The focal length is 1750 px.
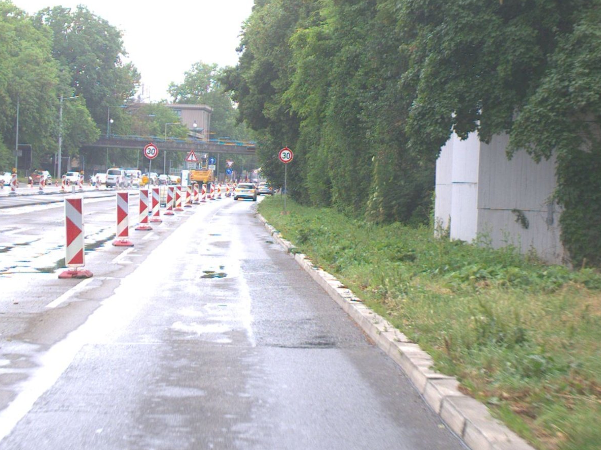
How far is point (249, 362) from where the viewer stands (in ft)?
48.4

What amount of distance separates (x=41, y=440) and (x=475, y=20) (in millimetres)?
19174

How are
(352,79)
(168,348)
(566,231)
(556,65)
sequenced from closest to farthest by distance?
1. (168,348)
2. (556,65)
3. (566,231)
4. (352,79)

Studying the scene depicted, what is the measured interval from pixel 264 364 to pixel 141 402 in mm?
2726

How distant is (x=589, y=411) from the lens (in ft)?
34.9

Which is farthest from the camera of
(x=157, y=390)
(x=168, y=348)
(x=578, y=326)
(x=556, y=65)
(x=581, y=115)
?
(x=556, y=65)

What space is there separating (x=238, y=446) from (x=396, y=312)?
8.48 meters

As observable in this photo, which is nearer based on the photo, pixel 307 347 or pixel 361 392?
pixel 361 392

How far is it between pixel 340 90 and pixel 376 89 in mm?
10459

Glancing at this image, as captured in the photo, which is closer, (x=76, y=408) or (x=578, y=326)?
(x=76, y=408)

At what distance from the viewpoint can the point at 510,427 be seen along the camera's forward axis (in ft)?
33.5

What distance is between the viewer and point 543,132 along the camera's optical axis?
2695 cm

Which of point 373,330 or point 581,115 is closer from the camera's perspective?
point 373,330

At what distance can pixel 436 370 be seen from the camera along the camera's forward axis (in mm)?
13411

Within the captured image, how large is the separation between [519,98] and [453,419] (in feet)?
57.1

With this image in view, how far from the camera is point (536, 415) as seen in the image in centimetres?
1075

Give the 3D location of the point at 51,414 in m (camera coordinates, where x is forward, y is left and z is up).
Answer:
(11.35, 1.63, -1.23)

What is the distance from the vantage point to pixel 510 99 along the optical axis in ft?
93.3

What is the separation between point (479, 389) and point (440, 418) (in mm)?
555

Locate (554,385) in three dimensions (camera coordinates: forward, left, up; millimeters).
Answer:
(11596, -1678, -1053)

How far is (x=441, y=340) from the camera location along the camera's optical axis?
1506 centimetres

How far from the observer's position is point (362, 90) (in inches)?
2170

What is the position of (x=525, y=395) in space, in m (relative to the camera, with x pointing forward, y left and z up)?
(11.68, -1.50, -1.13)
